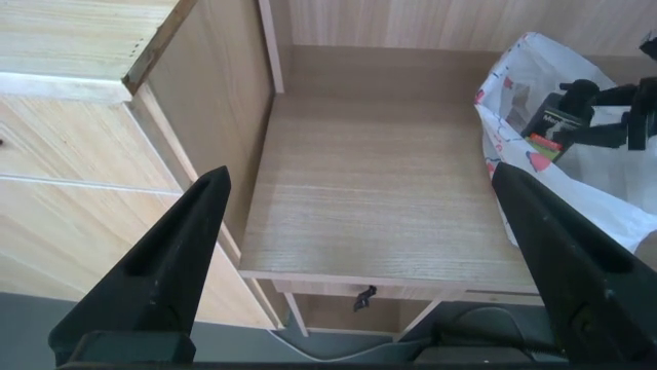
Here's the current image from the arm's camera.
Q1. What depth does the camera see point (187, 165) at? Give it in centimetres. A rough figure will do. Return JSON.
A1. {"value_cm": 35}

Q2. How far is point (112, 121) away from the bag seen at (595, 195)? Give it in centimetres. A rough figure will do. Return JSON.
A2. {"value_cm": 46}

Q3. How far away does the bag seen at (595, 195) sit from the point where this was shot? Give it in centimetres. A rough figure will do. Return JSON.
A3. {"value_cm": 35}

